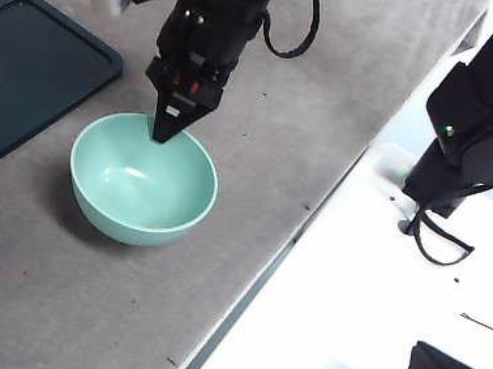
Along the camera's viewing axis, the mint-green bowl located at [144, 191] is 54.8 centimetres out.
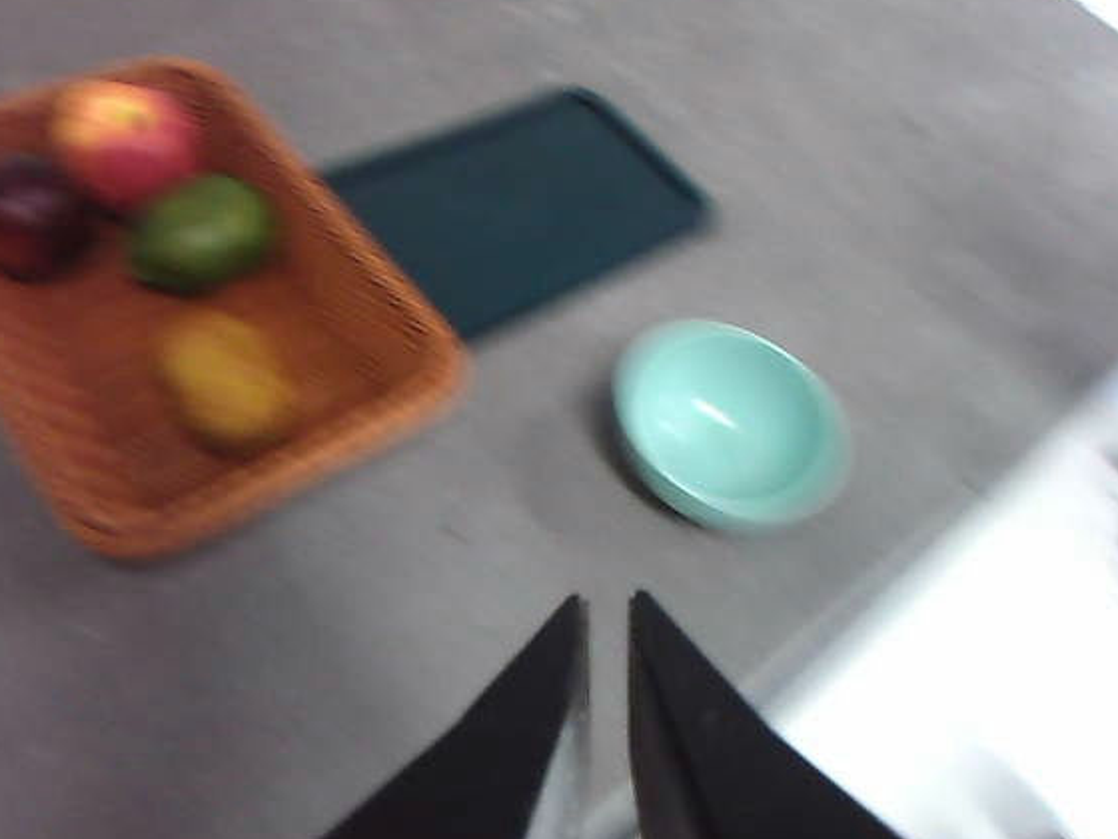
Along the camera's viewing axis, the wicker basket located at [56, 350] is 48.2 centimetres out.
